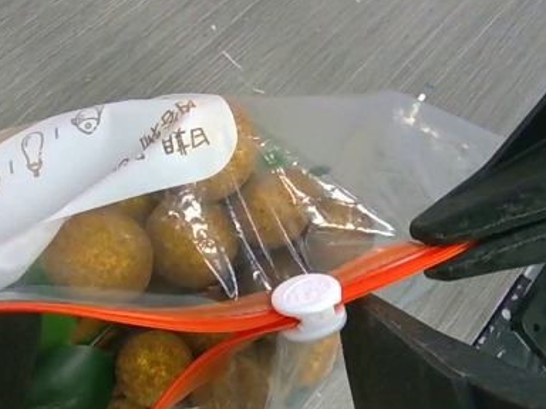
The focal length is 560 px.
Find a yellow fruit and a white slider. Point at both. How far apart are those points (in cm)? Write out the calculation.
Yellow fruit: pixel (100, 254), depth ≈ 13.7 cm
White slider: pixel (307, 297), depth ≈ 12.3 cm
Gap in the image plane ≈ 4.9 cm
Depth gap = 13.7 − 12.3 = 1.4 cm
Distance = √(gap in the image plane² + depth gap²) = √(4.9² + 1.4²) = 5.1 cm
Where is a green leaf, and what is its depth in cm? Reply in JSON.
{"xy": [71, 386], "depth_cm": 13.7}
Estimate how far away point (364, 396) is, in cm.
12.9
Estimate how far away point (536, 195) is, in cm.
11.7
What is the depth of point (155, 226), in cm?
14.1
